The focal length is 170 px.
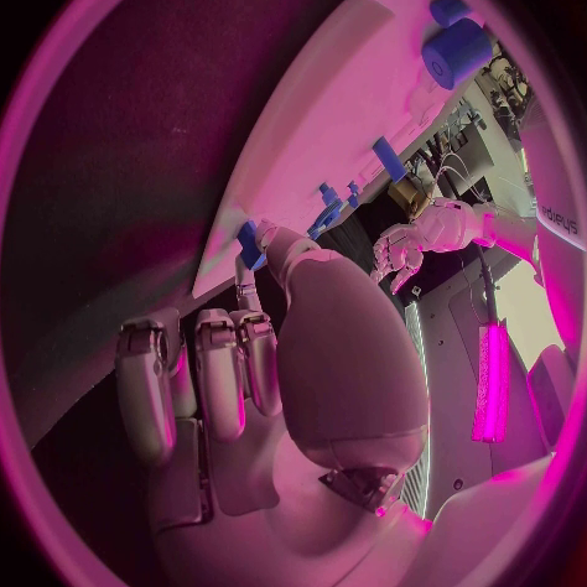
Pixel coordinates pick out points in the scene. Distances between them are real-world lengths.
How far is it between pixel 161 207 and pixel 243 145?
0.161ft

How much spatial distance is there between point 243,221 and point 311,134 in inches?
2.67

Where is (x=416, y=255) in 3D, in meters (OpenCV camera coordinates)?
(0.282, -0.069, 0.321)

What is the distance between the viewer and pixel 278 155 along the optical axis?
72 millimetres

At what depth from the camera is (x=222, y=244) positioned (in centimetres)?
12.3

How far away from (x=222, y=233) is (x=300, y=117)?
0.079m

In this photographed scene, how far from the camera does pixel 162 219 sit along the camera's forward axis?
0.069 m

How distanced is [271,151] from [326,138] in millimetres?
35

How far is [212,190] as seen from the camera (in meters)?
0.082

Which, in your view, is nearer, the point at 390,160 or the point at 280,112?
the point at 280,112

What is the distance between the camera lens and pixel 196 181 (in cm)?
6.9

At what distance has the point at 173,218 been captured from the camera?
7.5 cm

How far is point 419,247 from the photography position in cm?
31.4

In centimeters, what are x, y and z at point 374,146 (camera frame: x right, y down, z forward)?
(8.1, -11.6, 13.1)

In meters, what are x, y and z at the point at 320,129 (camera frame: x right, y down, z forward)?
(0.014, -0.068, 0.071)

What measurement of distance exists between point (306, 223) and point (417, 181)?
1844mm

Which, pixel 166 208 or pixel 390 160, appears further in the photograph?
pixel 390 160

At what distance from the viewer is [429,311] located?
2222 mm

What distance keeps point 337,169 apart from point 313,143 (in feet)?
0.227

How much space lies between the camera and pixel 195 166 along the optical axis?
0.062 metres
